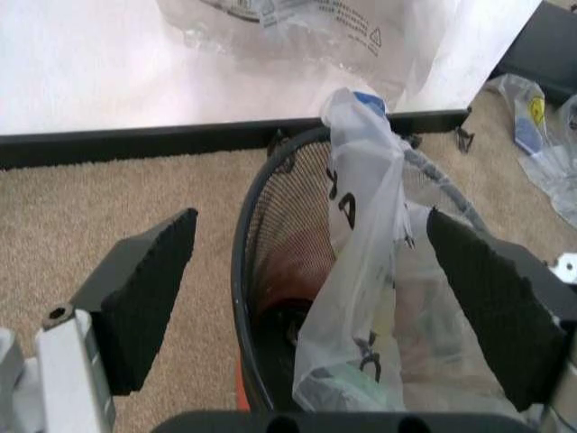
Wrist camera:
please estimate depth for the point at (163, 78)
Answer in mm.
426 mm
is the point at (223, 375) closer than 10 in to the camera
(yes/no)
no
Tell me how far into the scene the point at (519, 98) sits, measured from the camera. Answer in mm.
814 mm
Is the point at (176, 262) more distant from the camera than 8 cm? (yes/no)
yes
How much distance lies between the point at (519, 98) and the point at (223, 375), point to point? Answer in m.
0.942 m
